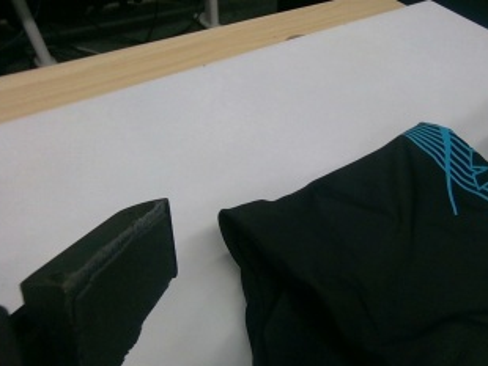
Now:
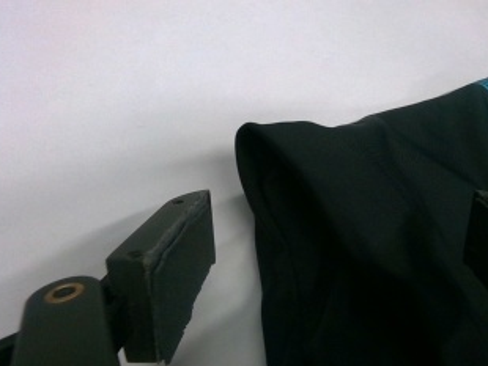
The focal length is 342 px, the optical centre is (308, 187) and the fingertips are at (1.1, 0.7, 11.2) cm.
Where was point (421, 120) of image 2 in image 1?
[353, 174]
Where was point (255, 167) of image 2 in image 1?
[232, 233]
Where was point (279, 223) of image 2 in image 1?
[251, 266]
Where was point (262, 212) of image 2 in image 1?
[241, 262]
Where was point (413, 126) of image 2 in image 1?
[346, 180]
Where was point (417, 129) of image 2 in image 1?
[350, 181]
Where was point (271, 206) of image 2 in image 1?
[245, 256]
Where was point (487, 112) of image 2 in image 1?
[407, 156]
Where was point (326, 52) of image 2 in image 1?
[289, 137]
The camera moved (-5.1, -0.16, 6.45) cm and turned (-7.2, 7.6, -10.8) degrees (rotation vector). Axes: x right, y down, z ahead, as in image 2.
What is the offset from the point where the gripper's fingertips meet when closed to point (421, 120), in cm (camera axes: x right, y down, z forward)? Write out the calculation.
Match in image 1: (353, 174)
Lens distortion: small
With the camera's turn undone = (353, 174) rotated by (7.2, -7.6, 10.8) degrees = (314, 136)
Parallax in x = 314 - 421 = -107 px
Pixels from centre = 314 - 308 = 6 px
Depth = (focal length · move right - pixels from centre · move ahead) / parallax = (342 · (-5.1) - 6 · 6.45) / (-107) = (-1744.2 - 38.7) / (-107) = -1782.9 / (-107) = 16.7 cm
Right of the camera = (x - centre x) · depth / focal length = (421 - 308) · 16.7 / 342 = 5.5 cm
Down from the camera = (y - centre y) · depth / focal length = (120 - 187) · 16.7 / 342 = -3.3 cm
Offset = (right, down, depth) - fingertips = (5.5, -3.3, 16.7) - (1.1, 0.7, 11.2) = (4.4, -4.0, 5.5) cm
If I closed now, would that point be between the fingertips? no
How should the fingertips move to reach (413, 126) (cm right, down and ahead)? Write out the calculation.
Match in image 1: (346, 180)
Lens distortion: small
With the camera's turn undone = (346, 180) rotated by (7.2, -7.6, 10.8) degrees = (306, 140)
Parallax in x = 306 - 413 = -107 px
Pixels from centre = 306 - 308 = -2 px
Depth = (focal length · move right - pixels from centre · move ahead) / parallax = (342 · (-5.1) - (-2) · 6.45) / (-107) = (-1744.2 - (-12.9)) / (-107) = -1731.3 / (-107) = 16.2 cm
Right of the camera = (x - centre x) · depth / focal length = (413 - 308) · 16.2 / 342 = 5.0 cm
Down from the camera = (y - centre y) · depth / focal length = (126 - 187) · 16.2 / 342 = -2.9 cm
Offset = (right, down, depth) - fingertips = (5.0, -2.9, 16.2) - (1.1, 0.7, 11.2) = (3.9, -3.6, 5.0) cm
If I closed now, would that point be between the fingertips? no
